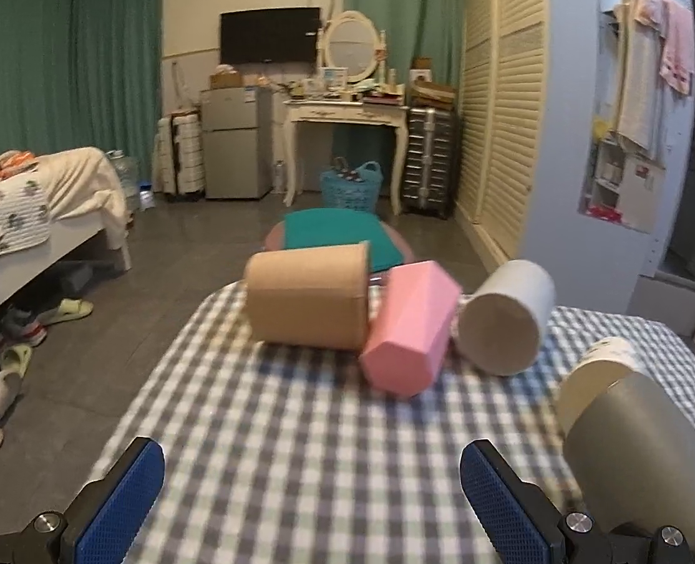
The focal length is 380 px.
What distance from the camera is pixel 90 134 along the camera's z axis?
108.53 inches

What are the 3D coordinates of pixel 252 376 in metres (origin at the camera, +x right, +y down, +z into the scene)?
(-0.069, 0.069, 0.268)

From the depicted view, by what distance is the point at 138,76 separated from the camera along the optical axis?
2549 millimetres

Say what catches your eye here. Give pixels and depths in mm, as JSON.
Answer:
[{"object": "pink cup", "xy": [410, 329], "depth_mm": 248}, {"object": "white cup", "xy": [506, 317], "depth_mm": 266}, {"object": "tan cup", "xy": [307, 298], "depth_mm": 263}]

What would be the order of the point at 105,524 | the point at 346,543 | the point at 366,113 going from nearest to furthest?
1. the point at 105,524
2. the point at 346,543
3. the point at 366,113

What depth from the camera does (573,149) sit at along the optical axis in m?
1.122

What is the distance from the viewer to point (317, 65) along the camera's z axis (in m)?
2.382

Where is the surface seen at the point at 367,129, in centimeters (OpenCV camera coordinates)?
(15.1, -103.0, 245.2)

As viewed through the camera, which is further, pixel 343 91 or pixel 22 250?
pixel 343 91

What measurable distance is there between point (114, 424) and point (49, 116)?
2.999m

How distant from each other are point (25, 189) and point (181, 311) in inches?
28.42

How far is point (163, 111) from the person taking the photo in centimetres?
266.5

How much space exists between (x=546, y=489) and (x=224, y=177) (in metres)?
2.657

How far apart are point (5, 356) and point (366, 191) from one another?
177.0cm

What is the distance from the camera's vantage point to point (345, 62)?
2353mm

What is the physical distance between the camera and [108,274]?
152.1 centimetres

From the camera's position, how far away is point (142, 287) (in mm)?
1423

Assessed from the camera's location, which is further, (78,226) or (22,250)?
(78,226)
